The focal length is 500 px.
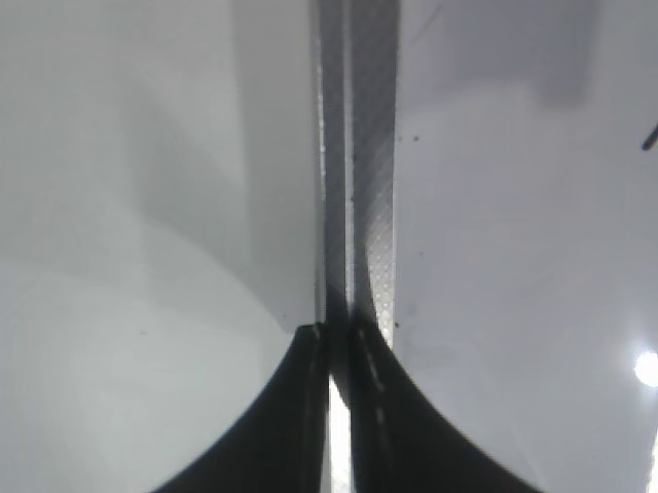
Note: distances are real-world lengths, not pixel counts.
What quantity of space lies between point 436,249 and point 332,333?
35mm

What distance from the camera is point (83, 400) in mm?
151

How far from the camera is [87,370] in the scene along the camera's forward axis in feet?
0.483

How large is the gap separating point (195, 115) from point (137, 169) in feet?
0.068

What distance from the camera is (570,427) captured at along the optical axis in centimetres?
16.0

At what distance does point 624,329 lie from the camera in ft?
0.484

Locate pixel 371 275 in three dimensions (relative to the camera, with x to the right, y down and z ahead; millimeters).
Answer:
(10, 11, 121)

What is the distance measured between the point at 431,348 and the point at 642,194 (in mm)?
69

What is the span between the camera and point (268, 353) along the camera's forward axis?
0.149 meters

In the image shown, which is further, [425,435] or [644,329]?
[644,329]

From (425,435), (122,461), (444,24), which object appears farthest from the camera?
(122,461)

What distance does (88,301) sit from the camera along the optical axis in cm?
14.0

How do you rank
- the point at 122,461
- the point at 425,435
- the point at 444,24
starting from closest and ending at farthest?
the point at 425,435 → the point at 444,24 → the point at 122,461

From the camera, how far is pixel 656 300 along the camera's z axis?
145 millimetres

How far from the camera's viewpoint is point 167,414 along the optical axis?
154 millimetres

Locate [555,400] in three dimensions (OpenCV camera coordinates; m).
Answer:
(0.069, 0.052, 0.155)

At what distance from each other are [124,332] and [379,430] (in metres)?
0.094

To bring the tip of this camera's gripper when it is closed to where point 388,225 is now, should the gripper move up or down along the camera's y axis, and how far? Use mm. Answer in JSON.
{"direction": "up", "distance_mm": 36}

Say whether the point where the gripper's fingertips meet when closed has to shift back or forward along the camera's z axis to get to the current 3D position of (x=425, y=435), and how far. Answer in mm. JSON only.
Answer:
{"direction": "back", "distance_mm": 45}

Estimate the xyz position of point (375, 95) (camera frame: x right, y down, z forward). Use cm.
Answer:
(1.0, -2.9, 10.9)

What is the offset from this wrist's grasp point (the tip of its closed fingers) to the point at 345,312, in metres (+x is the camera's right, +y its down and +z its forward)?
(0.001, -0.015, 0.001)

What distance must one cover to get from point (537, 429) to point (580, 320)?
0.130 ft

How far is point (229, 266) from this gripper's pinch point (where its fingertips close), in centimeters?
4.3

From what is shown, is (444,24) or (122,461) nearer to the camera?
(444,24)

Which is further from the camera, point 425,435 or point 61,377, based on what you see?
point 61,377

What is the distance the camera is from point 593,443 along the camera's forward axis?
0.536 feet

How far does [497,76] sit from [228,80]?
0.206 feet
